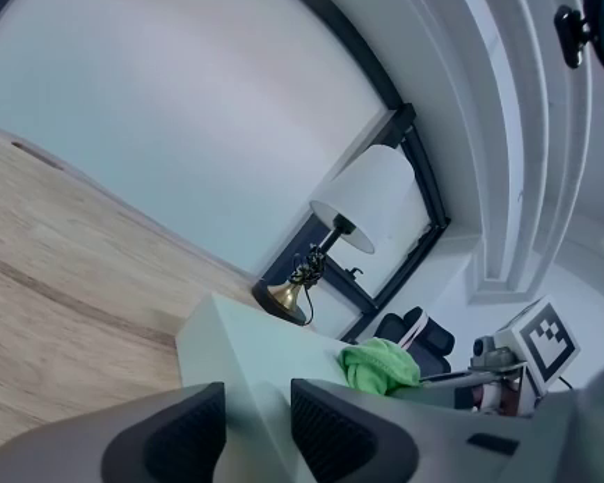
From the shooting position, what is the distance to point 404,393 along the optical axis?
0.147 meters

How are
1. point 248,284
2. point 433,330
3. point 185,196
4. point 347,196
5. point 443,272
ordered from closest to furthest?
point 347,196 < point 248,284 < point 185,196 < point 433,330 < point 443,272

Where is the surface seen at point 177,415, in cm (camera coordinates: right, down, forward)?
(-3.9, 5.7, 4.6)

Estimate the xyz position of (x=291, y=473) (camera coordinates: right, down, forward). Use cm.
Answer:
(0.2, 9.4, 5.5)

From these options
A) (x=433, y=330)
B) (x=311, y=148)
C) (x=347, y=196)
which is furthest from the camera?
(x=433, y=330)

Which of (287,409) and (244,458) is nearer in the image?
(244,458)

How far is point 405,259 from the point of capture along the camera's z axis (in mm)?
1480

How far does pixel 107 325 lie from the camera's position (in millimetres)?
97

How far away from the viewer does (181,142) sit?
24.67 inches

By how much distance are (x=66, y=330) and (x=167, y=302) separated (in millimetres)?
106

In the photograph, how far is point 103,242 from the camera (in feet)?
0.546

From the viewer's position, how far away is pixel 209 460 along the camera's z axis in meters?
0.053

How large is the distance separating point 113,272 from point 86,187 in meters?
0.230

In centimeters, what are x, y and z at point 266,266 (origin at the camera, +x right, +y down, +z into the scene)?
(-16.5, 11.6, 97.3)

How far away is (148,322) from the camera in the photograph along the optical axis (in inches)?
5.13

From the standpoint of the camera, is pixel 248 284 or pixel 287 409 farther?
pixel 248 284

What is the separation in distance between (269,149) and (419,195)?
96.8 cm

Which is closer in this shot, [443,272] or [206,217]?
[206,217]

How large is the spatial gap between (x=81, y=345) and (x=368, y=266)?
1344 millimetres

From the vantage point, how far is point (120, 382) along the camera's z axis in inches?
2.86

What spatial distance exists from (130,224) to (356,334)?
4.999ft

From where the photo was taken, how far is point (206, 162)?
0.693m

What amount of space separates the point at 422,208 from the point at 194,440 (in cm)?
155.6
